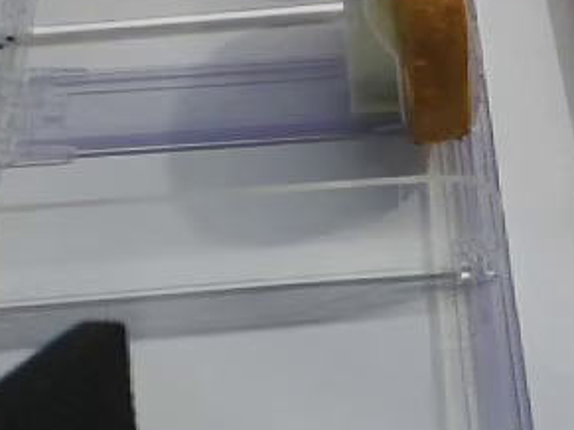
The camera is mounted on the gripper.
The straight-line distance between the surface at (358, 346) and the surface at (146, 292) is 7.2 centimeters.
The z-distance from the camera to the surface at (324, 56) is 36.7 centimeters.
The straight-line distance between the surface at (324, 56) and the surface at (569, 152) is 10.0 centimeters.
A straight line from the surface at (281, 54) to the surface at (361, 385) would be 13.8 centimeters long.
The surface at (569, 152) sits 32.9 centimeters from the camera.
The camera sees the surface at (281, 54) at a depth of 37.1 centimeters.
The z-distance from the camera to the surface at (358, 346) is 30.3 centimeters.
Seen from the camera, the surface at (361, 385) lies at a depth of 29.7 centimeters.
